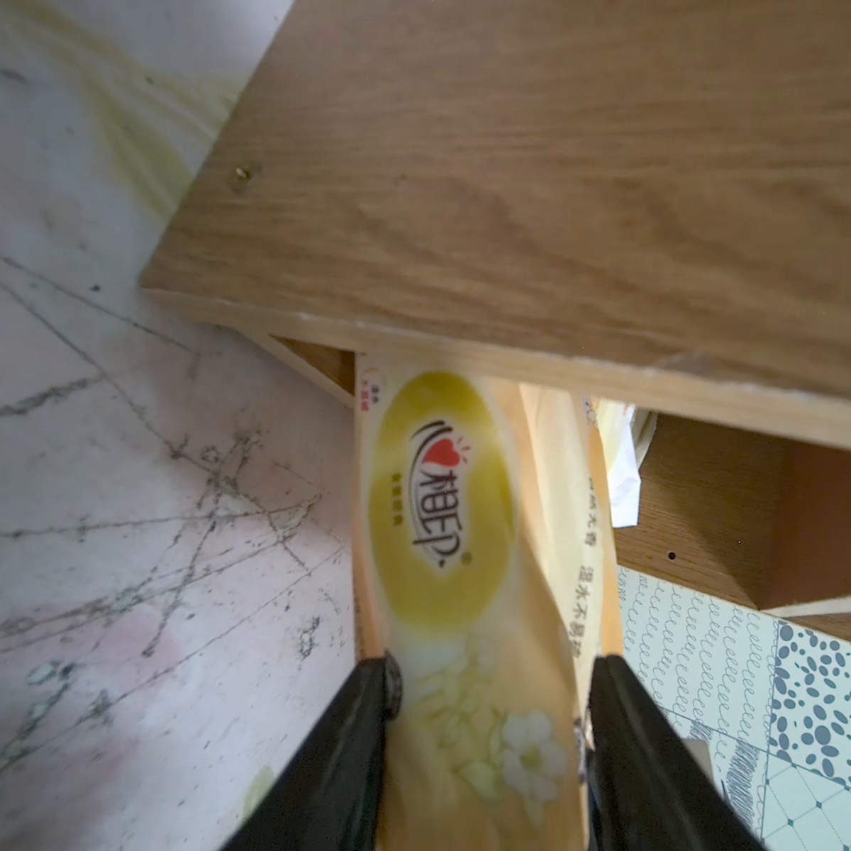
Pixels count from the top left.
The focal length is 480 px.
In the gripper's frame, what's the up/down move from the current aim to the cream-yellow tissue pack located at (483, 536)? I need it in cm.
3.2 centimetres up
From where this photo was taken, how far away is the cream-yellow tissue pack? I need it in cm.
Around 8.4 centimetres
